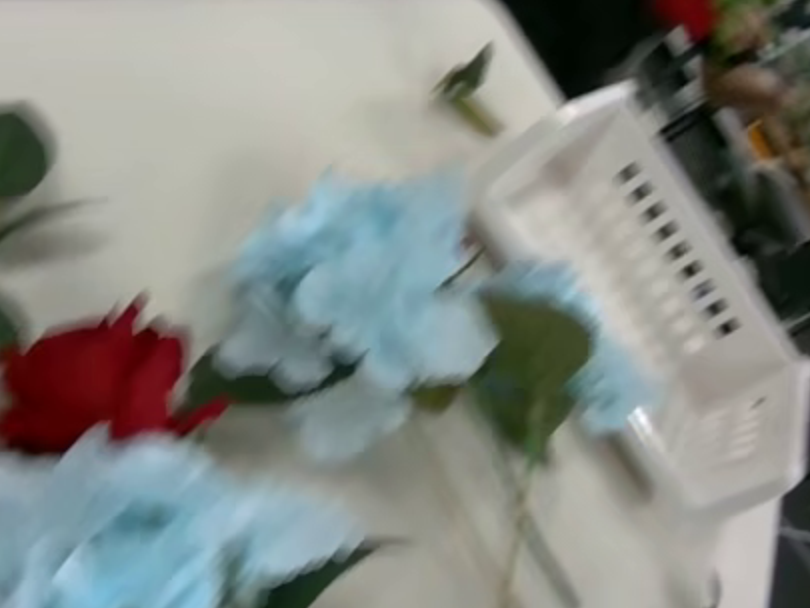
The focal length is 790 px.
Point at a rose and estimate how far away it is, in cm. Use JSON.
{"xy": [55, 393], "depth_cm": 29.5}
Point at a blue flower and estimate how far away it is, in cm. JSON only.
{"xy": [101, 579], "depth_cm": 23.3}
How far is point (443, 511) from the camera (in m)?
0.494
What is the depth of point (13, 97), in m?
0.400
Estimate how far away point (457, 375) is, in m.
0.358
